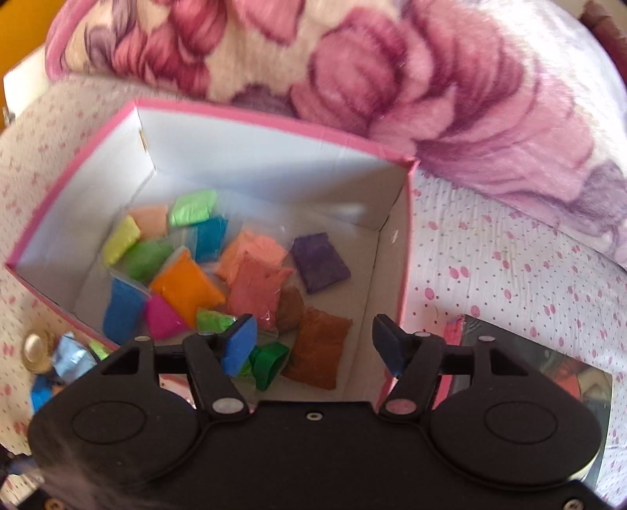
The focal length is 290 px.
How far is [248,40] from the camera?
0.28 meters

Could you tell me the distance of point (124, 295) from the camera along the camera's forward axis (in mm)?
209

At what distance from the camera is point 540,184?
284mm

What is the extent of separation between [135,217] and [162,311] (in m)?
0.11

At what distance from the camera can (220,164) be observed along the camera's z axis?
0.27 m

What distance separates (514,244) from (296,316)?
0.30m

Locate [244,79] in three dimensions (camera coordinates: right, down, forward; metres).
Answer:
(-0.094, -0.233, 0.332)

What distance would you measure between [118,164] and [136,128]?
1.67 inches

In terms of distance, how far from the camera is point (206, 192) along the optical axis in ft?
0.92

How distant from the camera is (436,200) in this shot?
0.35 m

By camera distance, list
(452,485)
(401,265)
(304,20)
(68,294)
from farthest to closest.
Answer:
(304,20), (68,294), (401,265), (452,485)

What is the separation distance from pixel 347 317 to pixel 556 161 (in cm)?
31.5

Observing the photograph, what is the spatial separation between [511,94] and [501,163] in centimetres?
8.9

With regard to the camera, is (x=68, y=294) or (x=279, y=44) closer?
(x=68, y=294)

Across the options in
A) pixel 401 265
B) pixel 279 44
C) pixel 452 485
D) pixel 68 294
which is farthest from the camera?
pixel 279 44

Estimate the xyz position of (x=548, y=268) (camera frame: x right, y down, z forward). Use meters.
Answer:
(0.327, 0.021, 0.311)

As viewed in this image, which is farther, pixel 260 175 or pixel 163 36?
pixel 163 36

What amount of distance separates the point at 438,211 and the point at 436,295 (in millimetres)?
115

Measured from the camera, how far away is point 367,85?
27.7 cm

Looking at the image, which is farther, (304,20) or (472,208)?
(472,208)

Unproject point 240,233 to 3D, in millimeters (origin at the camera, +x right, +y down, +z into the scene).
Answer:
(-70, -19, 268)

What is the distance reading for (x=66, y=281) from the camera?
0.655 feet

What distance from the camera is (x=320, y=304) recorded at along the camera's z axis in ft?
0.84
